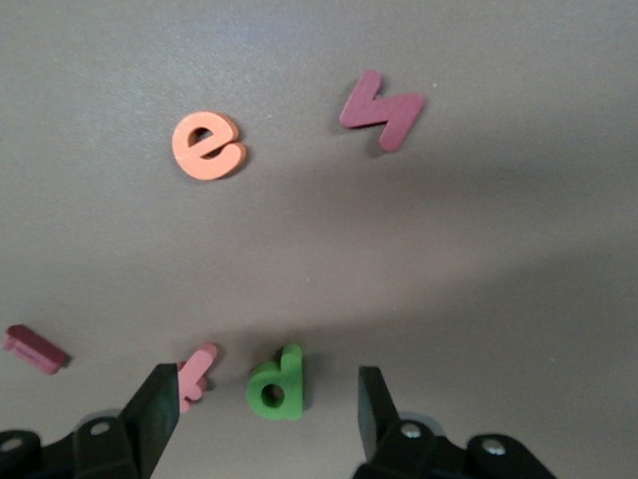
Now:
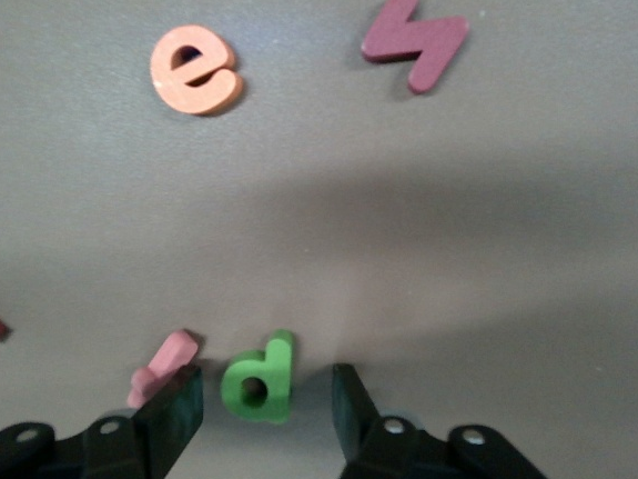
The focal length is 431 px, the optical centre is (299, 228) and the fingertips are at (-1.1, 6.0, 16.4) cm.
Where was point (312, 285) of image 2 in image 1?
[314, 307]
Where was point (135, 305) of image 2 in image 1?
[172, 330]
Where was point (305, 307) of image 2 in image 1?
[310, 325]
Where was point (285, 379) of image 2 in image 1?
[298, 384]
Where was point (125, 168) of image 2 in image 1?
[155, 223]
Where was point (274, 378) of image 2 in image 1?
[288, 383]
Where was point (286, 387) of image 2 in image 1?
[300, 390]
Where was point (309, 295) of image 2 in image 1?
[312, 315]
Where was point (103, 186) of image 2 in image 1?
[138, 238]
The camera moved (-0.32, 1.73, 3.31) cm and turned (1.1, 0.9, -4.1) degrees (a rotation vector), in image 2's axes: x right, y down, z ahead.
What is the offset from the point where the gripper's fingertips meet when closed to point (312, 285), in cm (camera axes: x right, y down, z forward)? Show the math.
Same point in image 1: (314, 307)
Lens distortion: small
With the camera's turn undone = (314, 307) rotated by (-1.1, -0.9, 4.1) degrees = (301, 316)
Parallax in y = 316 - 285 = 31 px
Pixels from centre = 316 - 228 = 88 px
Depth = (focal length * move down - pixels from centre * move ahead) / parallax = (431 * 1.73 - 88 * 3.31) / 31 = (745.63 - 291.28) / 31 = 454.35 / 31 = 14.7 cm
Right of the camera = (x - centre x) * depth / focal length = (312 - 299) * 14.7 / 431 = 0.4 cm
Down from the camera = (y - centre y) * depth / focal length = (285 - 228) * 14.7 / 431 = 1.9 cm
Offset = (right, down, depth) - fingertips = (0.4, 1.9, 14.7) - (-1.1, 6.0, 16.4) = (1.5, -4.1, -1.7) cm
Between the fingers? no
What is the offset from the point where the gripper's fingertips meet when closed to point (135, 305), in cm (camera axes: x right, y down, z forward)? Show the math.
Same point in image 1: (172, 330)
Lens distortion: small
With the camera's turn undone = (172, 330) rotated by (-1.1, -0.9, 4.1) degrees = (157, 330)
Parallax in y = 330 - 305 = 25 px
Pixels from centre = 330 - 228 = 102 px
Depth = (focal length * move down - pixels from centre * move ahead) / parallax = (431 * 1.73 - 102 * 3.31) / 25 = (745.63 - 337.62) / 25 = 408.01 / 25 = 16.3 cm
Right of the camera = (x - centre x) * depth / focal length = (135 - 299) * 16.3 / 431 = -6.2 cm
Down from the camera = (y - centre y) * depth / focal length = (305 - 228) * 16.3 / 431 = 2.9 cm
Offset = (right, down, depth) - fingertips = (-6.2, 2.9, 16.3) - (-1.1, 6.0, 16.4) = (-5.1, -3.1, -0.1) cm
Between the fingers? no
